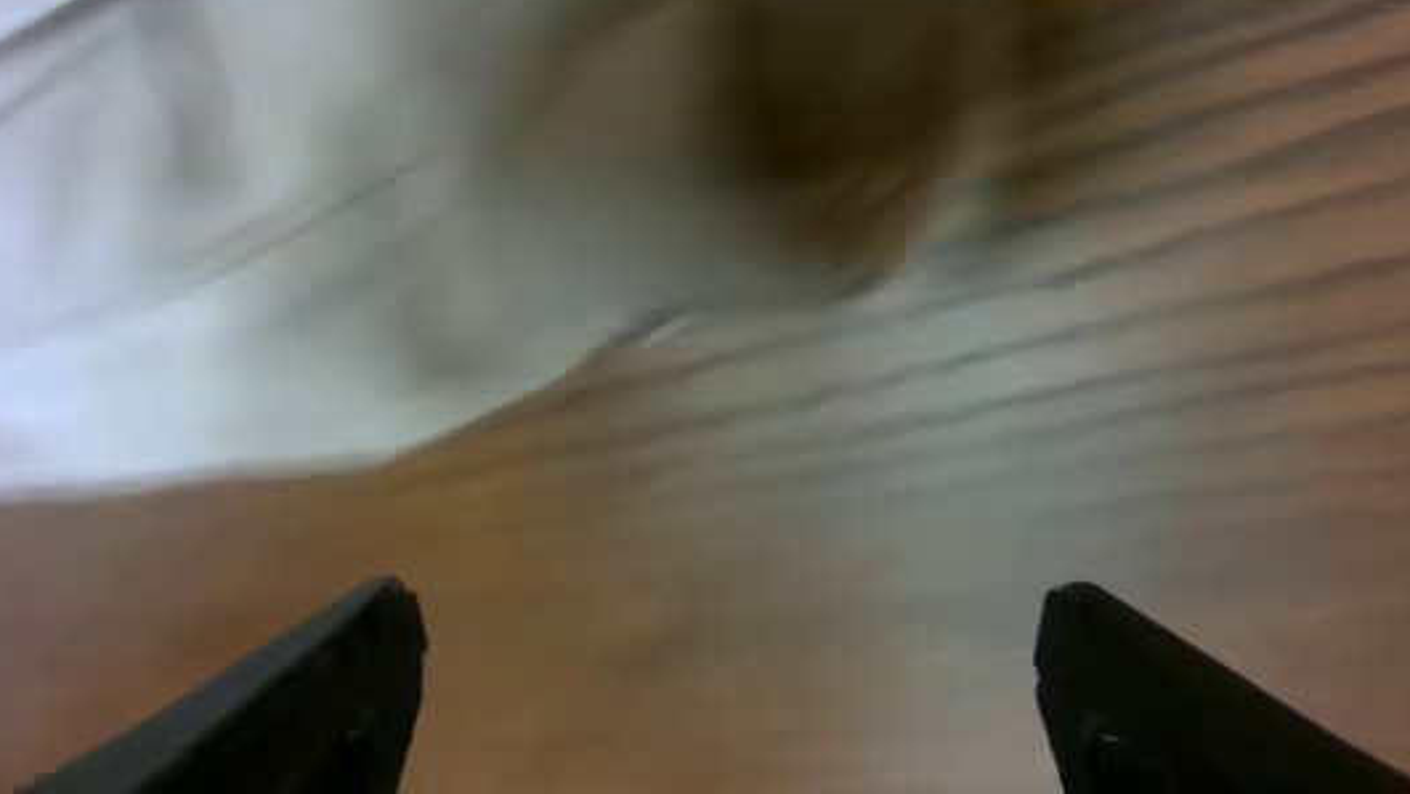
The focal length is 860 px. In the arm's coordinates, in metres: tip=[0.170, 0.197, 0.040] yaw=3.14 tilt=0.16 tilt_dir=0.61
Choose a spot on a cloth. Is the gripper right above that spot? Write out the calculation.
Cloth: pixel (314, 147)
Where the gripper would land: (769, 374)
Error right in the image ≈ -0.057 m
Error up in the image ≈ 0.041 m
Image right, in the arm's axes = (cos(yaw), sin(yaw)) = (cos(3.14), sin(3.14)) = (-1.000, 0.002)
Image up, in the arm's axes = (-sin(yaw), cos(yaw)) = (-0.002, -1.000)
Move = error right × image right + error up × image up = -0.057 × (-1.000, 0.002) + 0.041 × (-0.002, -1.000) = (0.057, -0.041) m
Goal = tip + move = (0.170, 0.197) + (0.057, -0.041) = (0.227, 0.156) m
Distance to move = √(0.057² + (-0.041)²) = 0.070 m
Lined up (within 0.02 m)? 0.070 ≥ 0.02, so no
